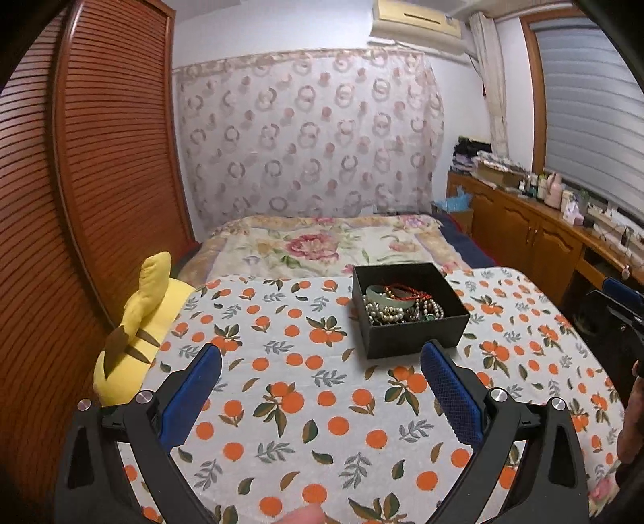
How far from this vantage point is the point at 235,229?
1312mm

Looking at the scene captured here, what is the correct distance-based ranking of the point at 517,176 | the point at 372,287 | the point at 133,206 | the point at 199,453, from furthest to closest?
the point at 517,176, the point at 133,206, the point at 372,287, the point at 199,453

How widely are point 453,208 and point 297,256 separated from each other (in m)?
1.41

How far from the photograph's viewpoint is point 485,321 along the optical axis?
1.055 ft

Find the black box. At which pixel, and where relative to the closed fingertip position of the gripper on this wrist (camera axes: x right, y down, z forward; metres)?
[411,308], offset (0.132, 0.016, 0.215)

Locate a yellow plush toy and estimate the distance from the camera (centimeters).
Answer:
(137, 331), 43.8 centimeters

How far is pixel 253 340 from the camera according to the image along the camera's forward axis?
31.8 centimetres

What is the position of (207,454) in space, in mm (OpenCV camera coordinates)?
(-114, 179, 179)

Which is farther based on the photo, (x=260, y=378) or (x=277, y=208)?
(x=277, y=208)

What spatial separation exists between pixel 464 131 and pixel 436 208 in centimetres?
89.1

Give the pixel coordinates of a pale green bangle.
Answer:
[379, 291]

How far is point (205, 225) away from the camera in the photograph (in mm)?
2162

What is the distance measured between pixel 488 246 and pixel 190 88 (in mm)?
2802

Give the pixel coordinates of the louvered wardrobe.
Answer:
(101, 161)

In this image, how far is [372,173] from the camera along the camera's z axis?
2031mm

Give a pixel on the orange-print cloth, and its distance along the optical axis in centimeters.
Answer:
(306, 403), 23.8 centimeters

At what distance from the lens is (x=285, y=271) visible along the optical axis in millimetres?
1009

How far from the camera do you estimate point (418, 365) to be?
0.27 metres

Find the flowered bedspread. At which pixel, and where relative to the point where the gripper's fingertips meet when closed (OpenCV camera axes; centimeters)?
(322, 246), offset (0.4, -17.1, 108.3)

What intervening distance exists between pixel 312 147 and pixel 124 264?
5.633 ft

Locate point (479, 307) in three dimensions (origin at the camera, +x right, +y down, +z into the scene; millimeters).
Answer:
(262, 56, 349)

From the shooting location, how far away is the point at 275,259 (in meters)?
1.10

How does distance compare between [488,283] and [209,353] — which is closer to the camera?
[209,353]
